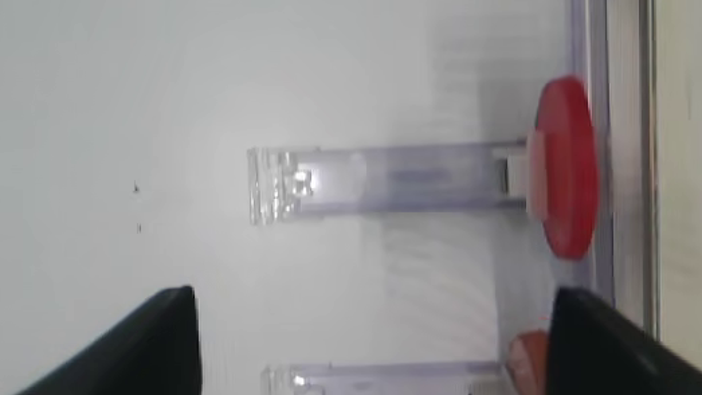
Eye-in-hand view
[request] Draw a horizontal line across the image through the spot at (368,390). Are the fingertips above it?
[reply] yes
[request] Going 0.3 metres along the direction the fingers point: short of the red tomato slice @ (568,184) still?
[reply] no
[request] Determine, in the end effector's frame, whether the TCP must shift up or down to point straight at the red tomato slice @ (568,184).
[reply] down
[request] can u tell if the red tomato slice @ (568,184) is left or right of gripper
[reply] right
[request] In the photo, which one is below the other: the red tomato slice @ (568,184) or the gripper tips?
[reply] the gripper tips
